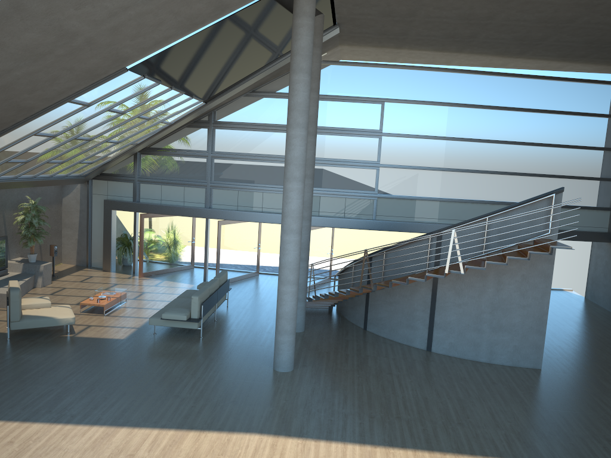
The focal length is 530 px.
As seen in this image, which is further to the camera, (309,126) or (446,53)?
(446,53)

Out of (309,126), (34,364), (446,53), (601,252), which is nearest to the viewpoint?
(34,364)

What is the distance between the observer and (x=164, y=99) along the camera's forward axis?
1211 cm

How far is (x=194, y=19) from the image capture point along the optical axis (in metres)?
8.55

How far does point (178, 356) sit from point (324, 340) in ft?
10.4

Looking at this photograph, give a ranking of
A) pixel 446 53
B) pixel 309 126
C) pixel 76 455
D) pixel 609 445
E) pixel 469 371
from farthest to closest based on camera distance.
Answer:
pixel 446 53 > pixel 309 126 > pixel 469 371 > pixel 609 445 > pixel 76 455

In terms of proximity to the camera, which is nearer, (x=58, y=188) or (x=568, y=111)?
(x=568, y=111)

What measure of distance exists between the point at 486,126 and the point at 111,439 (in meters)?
12.9

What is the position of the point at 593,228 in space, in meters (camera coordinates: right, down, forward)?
(8.75, -0.01, 16.09)

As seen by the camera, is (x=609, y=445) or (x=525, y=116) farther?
(x=525, y=116)

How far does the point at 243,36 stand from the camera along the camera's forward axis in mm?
10283

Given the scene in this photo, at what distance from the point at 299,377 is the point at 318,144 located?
7.84m

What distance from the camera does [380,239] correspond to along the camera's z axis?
28.3 metres

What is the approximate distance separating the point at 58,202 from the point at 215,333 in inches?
346

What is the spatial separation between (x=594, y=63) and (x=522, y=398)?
1071 cm

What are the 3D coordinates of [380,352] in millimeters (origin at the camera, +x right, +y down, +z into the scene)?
(1555, 2559, 10990)

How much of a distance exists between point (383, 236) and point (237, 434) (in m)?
22.9

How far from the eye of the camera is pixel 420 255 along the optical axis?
11.2 m

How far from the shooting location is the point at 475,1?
33.8ft

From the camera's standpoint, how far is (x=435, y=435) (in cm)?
767

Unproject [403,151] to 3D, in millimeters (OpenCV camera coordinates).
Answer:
(2830, -2241, 15347)

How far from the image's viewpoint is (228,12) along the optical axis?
8.87 metres

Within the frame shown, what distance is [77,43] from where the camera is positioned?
7.52 meters
